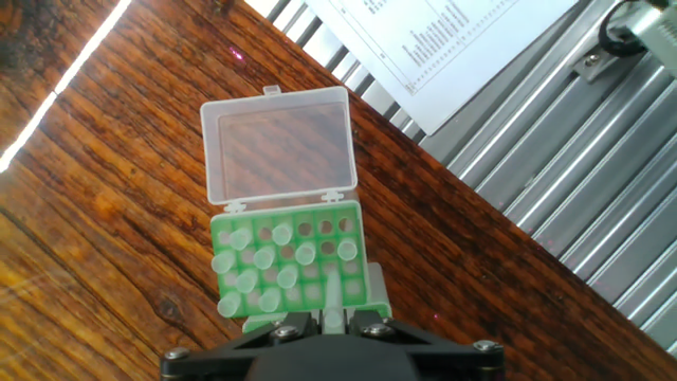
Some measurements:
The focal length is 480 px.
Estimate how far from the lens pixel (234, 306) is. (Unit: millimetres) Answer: 384 millimetres
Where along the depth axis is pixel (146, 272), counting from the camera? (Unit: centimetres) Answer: 53.9 centimetres
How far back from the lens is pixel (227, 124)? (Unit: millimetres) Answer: 423 millimetres
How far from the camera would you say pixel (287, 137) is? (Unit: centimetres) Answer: 42.5 centimetres
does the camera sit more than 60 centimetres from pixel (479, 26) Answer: no
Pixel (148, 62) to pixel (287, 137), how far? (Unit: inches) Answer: 7.9 inches
